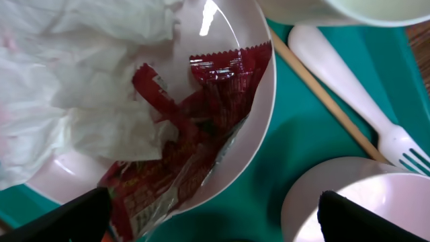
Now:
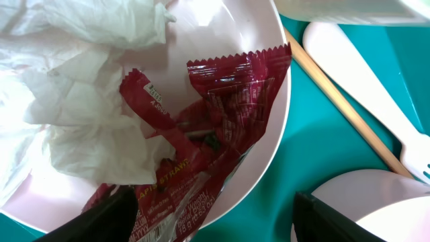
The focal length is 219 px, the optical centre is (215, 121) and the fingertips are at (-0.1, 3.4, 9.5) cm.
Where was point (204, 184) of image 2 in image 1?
[202, 158]
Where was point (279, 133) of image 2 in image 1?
[268, 119]
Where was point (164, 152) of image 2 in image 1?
[169, 134]
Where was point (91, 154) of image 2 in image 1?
[106, 136]
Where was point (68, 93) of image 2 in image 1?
[90, 81]
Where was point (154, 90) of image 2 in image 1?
[161, 80]
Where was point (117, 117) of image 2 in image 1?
[130, 102]
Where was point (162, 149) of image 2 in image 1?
[168, 131]
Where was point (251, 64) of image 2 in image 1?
[242, 59]
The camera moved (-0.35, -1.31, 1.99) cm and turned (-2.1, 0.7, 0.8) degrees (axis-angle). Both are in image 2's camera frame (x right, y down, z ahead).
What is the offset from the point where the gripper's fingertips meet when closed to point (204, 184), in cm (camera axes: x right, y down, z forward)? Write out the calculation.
Match in image 1: (202, 158)
Lens distortion: small
With the camera's turn undone = (202, 158) rotated by (2.1, -0.7, -0.8) degrees = (200, 150)
Shift in y = 150 - 184 = -34 px
Pixels from centre = 150 - 121 = 29 px
Depth = (focal length * move down - pixels from centre * move ahead) / shift = (219 * (-1.31) - 29 * 1.99) / (-34) = (-286.89 - 57.71) / (-34) = -344.6 / (-34) = 10.1 cm
Right of the camera = (x - centre x) * depth / focal length = (204 - 215) * 10.1 / 219 = -0.5 cm
Down from the camera = (y - centre y) * depth / focal length = (184 - 121) * 10.1 / 219 = 2.9 cm
Offset = (right, down, depth) - fingertips = (-0.5, 2.9, 10.1) - (-0.1, 3.4, 9.5) = (-0.4, -0.5, 0.6) cm
Between the fingers? maybe
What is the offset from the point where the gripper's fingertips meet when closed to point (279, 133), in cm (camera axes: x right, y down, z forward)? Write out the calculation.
Match in image 1: (268, 119)
Lens distortion: small
With the camera's turn undone = (268, 119) rotated by (2.1, -0.7, -0.8) degrees = (265, 110)
Shift in y = 110 - 133 = -23 px
Pixels from centre = 110 - 121 = -11 px
Depth = (focal length * move down - pixels from centre * move ahead) / shift = (219 * (-1.31) - (-11) * 1.99) / (-23) = (-286.89 - (-21.89)) / (-23) = -265 / (-23) = 11.5 cm
Right of the camera = (x - centre x) * depth / focal length = (279 - 215) * 11.5 / 219 = 3.4 cm
Down from the camera = (y - centre y) * depth / focal length = (133 - 121) * 11.5 / 219 = 0.6 cm
Offset = (right, down, depth) - fingertips = (3.4, 0.6, 11.5) - (-0.1, 3.4, 9.5) = (3.5, -2.8, 2.0) cm
Between the fingers? no
